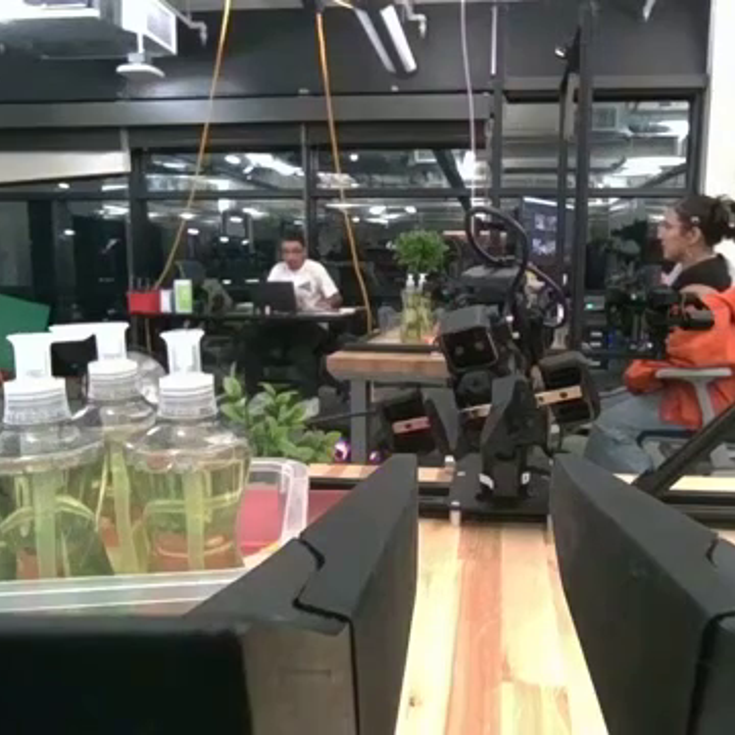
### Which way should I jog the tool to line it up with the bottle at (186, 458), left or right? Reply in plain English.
With respect to the fingers, the bottle at (186, 458) is located on the left.

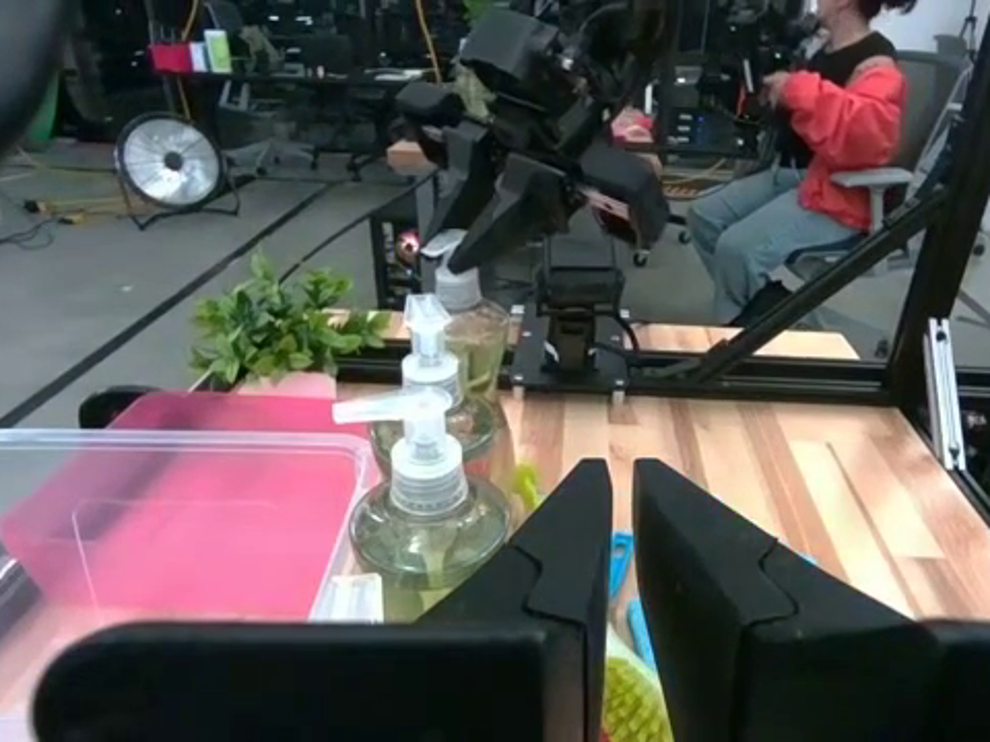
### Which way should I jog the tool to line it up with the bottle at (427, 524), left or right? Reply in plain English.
With respect to the fingers, the bottle at (427, 524) is located on the left.

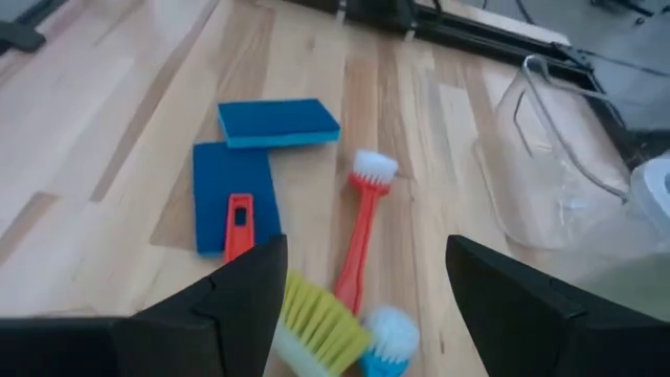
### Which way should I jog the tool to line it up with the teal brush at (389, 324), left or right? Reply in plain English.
With respect to the fingers, the teal brush at (389, 324) is located on the right.

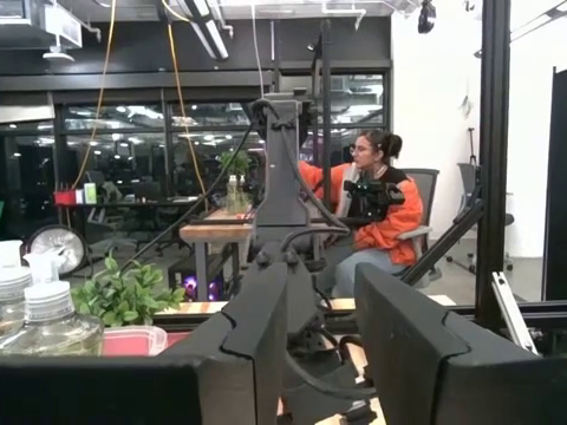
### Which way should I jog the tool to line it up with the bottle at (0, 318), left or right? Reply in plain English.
With respect to the fingers, the bottle at (0, 318) is located on the left.

